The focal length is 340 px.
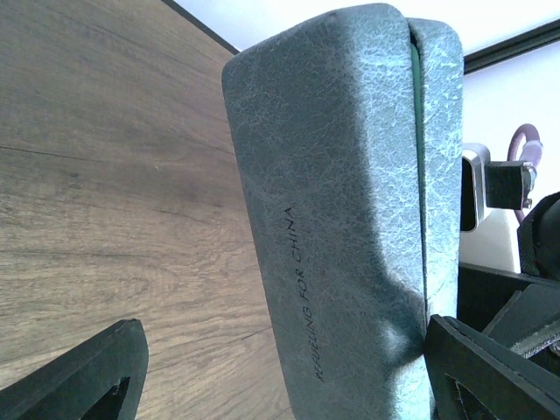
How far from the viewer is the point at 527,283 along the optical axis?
15.3cm

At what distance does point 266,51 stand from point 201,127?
1.138ft

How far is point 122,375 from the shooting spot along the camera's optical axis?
0.267 feet

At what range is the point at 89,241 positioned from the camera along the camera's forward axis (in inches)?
10.36

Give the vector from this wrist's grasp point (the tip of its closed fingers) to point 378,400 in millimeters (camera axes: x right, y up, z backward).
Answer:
(26, -18, 0)

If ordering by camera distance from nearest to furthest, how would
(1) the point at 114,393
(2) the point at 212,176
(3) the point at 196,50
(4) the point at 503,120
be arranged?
(1) the point at 114,393, (2) the point at 212,176, (3) the point at 196,50, (4) the point at 503,120

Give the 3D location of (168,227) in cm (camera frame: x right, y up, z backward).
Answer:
(-11.3, -1.4, -33.5)

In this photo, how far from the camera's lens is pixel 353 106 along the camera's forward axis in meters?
0.07

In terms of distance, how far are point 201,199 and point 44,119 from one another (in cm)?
16.8

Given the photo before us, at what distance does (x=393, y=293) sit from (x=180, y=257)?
0.29 metres

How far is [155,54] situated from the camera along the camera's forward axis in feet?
1.22

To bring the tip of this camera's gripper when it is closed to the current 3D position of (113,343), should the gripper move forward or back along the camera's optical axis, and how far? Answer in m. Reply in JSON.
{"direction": "back", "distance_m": 0.017}

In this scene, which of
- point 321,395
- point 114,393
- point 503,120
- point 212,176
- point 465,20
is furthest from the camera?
point 503,120

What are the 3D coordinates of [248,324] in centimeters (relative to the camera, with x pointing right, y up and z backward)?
(-4.1, -13.2, -40.8)

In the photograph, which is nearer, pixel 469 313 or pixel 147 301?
pixel 469 313

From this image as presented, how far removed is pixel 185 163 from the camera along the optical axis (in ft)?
1.23

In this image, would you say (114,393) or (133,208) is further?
(133,208)

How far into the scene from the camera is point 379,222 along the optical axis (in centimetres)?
7.7

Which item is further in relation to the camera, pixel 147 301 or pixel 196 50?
pixel 196 50

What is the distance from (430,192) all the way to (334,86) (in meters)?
0.03

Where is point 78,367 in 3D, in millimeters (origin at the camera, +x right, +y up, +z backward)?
(-40, -30, -66)

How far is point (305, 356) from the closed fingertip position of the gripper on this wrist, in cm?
3.0

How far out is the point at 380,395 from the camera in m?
0.09

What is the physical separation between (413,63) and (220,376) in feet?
1.16

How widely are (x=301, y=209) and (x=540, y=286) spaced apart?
4.73 inches

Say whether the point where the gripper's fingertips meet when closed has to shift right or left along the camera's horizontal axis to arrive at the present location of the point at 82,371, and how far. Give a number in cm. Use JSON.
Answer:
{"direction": "left", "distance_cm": 4.0}

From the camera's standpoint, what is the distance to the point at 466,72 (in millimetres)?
722
